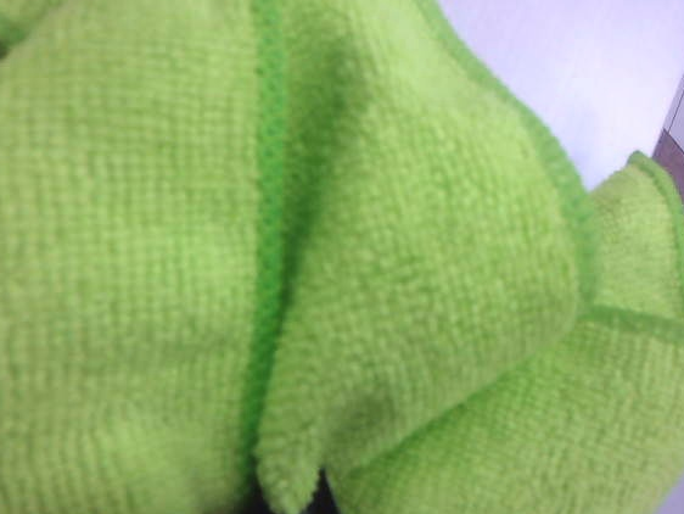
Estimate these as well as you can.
Estimate depth: the lime-green rag @ [257, 267]. Use mm.
=> About 82mm
So how far away from us is the point at [542, 201] in this picture in mm?
=> About 86mm
From where this photo was taken, how far away is the point at [144, 512] in mm?
=> About 80mm
